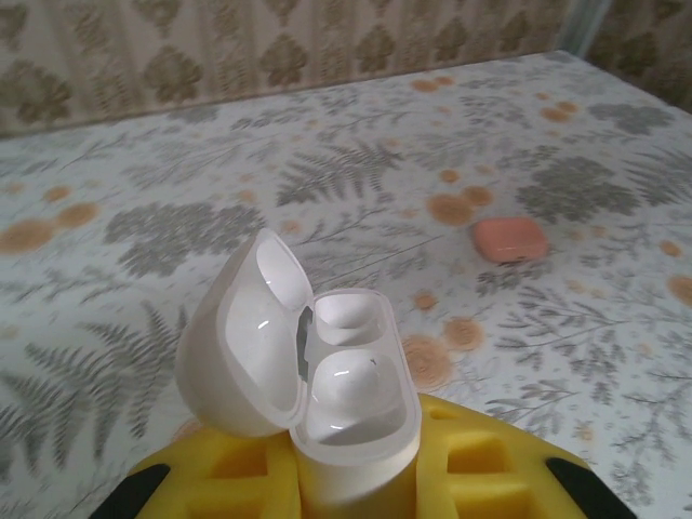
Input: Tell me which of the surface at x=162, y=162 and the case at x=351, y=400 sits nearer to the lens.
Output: case at x=351, y=400
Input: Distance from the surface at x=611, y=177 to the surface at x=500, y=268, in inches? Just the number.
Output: 9.0
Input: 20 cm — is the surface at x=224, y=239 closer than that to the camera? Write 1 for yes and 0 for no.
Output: 0
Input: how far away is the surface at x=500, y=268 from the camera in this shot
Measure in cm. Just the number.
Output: 36.1
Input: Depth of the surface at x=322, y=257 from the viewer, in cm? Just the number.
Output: 35.1
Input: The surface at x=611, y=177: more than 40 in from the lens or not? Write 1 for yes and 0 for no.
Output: 0
